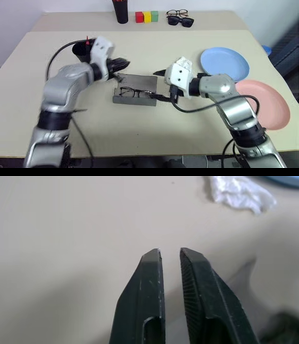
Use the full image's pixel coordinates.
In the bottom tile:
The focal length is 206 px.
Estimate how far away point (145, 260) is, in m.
0.08
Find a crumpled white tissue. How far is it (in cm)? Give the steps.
Position in the image: (239, 191)
Endpoints: (209, 182), (276, 204)
Size in pixels = √((276 − 209)² + (204 − 182)²) = 71 px
Physical size ≈ 10.0 cm
Distance = focal length × physical size ÷ size in pixels = 206 × 10.0 ÷ 71 = 29.0 cm
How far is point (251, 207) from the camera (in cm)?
28.4
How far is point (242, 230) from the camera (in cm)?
25.7
